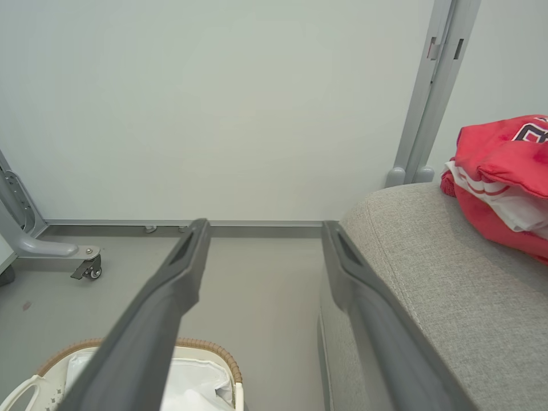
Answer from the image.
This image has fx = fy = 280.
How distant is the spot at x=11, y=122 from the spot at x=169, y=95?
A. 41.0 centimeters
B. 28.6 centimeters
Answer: A
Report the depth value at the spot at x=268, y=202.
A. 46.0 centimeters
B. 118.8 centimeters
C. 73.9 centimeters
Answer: C
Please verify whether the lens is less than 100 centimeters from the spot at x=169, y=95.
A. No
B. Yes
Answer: B
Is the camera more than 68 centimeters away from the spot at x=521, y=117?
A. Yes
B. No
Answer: B
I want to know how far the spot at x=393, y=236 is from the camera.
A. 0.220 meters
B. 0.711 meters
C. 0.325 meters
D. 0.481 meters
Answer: C
